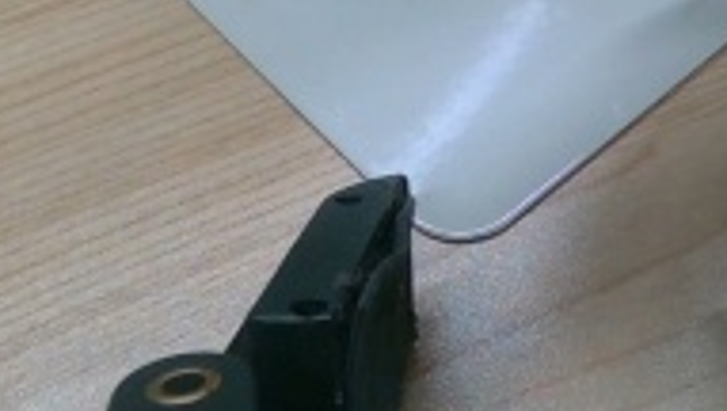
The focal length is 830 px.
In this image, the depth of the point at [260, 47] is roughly 5 in.
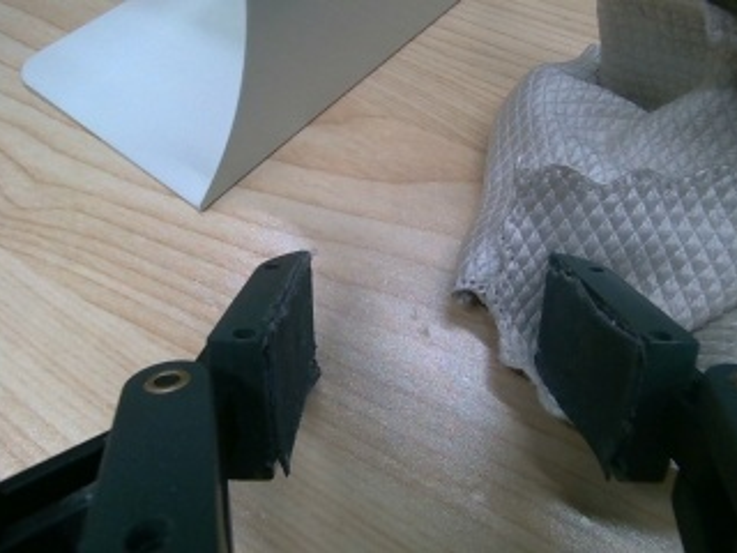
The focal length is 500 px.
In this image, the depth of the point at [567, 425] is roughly 4 in.
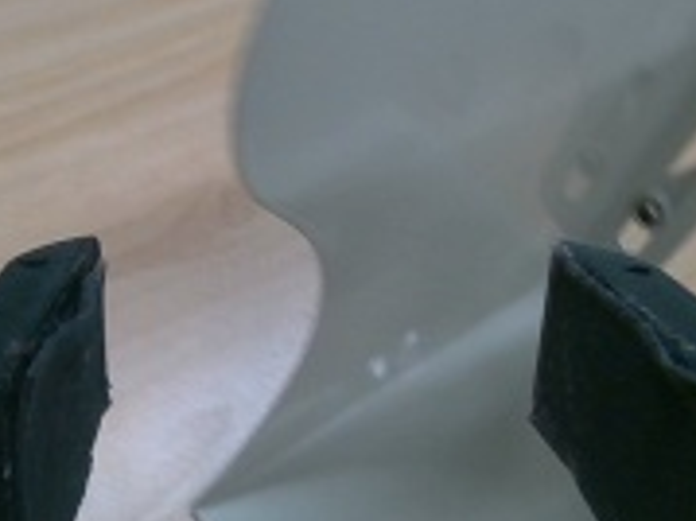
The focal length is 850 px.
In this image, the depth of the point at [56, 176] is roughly 10 in.
